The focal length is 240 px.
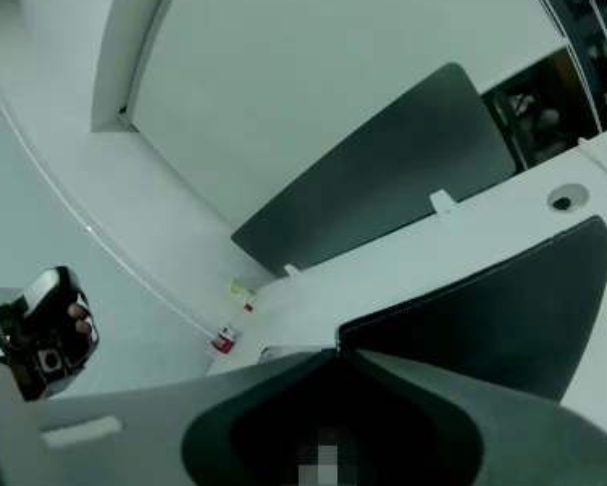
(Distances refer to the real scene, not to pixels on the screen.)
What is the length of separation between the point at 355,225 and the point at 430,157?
240 millimetres

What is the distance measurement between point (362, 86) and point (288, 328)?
24.40 inches

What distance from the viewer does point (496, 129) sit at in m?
0.30

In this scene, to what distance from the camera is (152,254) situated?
0.90m

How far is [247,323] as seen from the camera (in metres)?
0.83

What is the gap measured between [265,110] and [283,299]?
0.56 m

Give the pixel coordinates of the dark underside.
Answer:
[510, 305]

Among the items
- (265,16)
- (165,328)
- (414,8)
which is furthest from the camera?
(165,328)

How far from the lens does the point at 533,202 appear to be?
0.28m

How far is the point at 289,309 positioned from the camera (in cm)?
67.6

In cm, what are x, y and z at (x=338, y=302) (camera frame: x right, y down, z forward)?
(7.4, 13.1, 52.2)

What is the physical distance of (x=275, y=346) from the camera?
23.23 inches

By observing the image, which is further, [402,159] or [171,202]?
[171,202]

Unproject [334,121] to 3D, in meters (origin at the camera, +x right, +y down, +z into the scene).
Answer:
(0.076, -0.317, 0.593)

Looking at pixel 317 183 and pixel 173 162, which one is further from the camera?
pixel 173 162

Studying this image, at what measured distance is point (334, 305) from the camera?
52.3cm

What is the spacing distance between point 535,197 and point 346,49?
501 mm

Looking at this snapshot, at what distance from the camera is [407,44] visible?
40.1 centimetres
